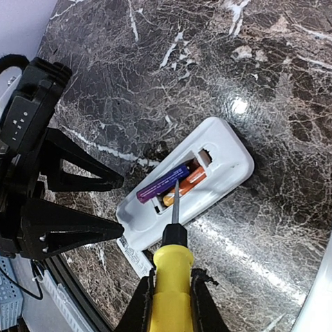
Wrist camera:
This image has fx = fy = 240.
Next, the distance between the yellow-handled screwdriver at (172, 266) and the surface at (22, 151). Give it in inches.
4.1 in.
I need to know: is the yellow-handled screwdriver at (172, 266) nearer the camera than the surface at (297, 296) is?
Yes.
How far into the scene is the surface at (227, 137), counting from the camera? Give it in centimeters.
14.5 cm.
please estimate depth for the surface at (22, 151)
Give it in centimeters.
12.1 cm.
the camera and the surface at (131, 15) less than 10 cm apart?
No.
